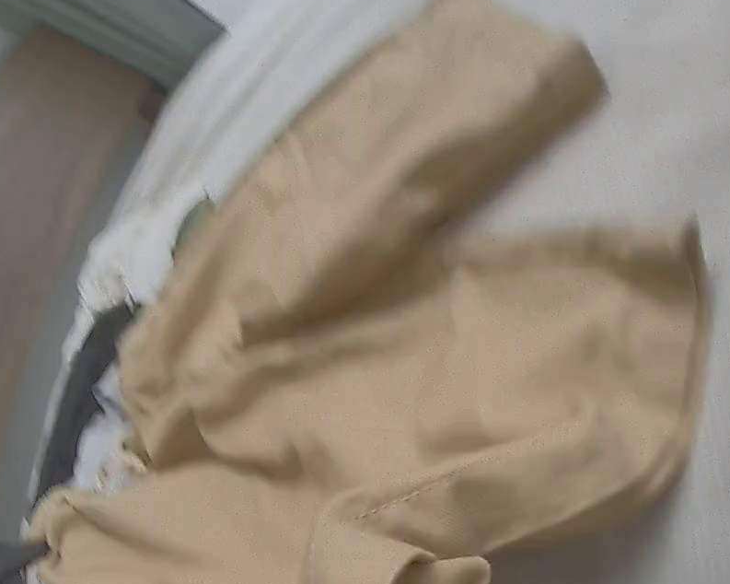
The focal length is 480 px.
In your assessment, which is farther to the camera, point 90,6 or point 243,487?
point 90,6

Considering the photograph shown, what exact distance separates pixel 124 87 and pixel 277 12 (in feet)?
2.418

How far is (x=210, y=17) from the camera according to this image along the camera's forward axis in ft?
4.089

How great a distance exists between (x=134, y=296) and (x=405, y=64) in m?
0.416

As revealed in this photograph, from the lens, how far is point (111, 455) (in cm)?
43.7

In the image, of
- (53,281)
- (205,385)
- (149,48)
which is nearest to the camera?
(205,385)

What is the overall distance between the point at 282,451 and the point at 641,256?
17.3cm

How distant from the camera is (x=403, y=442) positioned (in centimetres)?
17.2

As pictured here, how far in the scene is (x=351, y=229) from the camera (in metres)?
0.226

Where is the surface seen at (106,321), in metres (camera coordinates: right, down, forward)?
(-0.319, 0.027, 0.562)

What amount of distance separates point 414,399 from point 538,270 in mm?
68

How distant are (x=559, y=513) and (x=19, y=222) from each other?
124.4 centimetres

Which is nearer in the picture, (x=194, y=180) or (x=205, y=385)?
(x=205, y=385)

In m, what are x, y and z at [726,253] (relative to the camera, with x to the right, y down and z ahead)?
(0.109, -0.016, 0.123)

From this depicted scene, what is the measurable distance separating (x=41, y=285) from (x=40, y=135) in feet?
1.304

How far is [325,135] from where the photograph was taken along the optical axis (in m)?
0.357

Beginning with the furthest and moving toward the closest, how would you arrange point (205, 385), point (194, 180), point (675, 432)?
point (194, 180) → point (205, 385) → point (675, 432)

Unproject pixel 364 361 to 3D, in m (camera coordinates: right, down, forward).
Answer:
(-0.001, 0.031, 0.215)

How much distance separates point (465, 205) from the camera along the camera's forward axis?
223 millimetres

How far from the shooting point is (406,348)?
20.2 cm

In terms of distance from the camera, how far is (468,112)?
218 millimetres

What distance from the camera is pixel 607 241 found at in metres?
0.146

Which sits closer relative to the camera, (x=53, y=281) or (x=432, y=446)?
(x=432, y=446)
